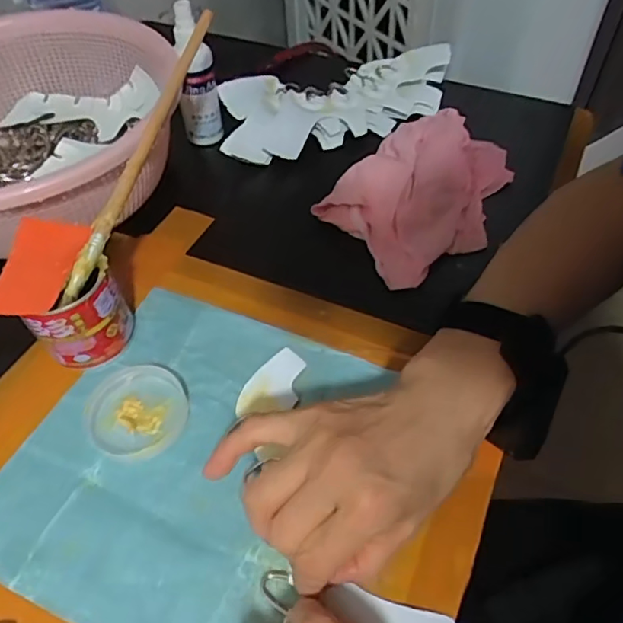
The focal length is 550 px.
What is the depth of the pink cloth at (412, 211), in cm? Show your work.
Edges: (502, 147), (378, 275)
Actual size ≈ 15.6 cm
Apparent size = √((502 - 378)² + (275 - 147)²) = 178 px
Distance from the camera = focal length × actual size / apparent size = 550 × 15.6 / 178 = 48.2 cm
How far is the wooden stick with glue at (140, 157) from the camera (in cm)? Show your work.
Edges: (211, 11), (64, 306)
Actual size ≈ 23.9 cm
Apparent size = √((211 - 64)² + (306 - 11)²) = 330 px
Distance from the camera = focal length × actual size / apparent size = 550 × 23.9 / 330 = 39.8 cm
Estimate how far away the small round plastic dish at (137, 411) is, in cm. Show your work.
Edges: (86, 411), (189, 411)
Actual size ≈ 7.0 cm
Apparent size = 189 - 86 = 103 px
Distance from the camera = focal length × actual size / apparent size = 550 × 7.0 / 103 = 37.4 cm
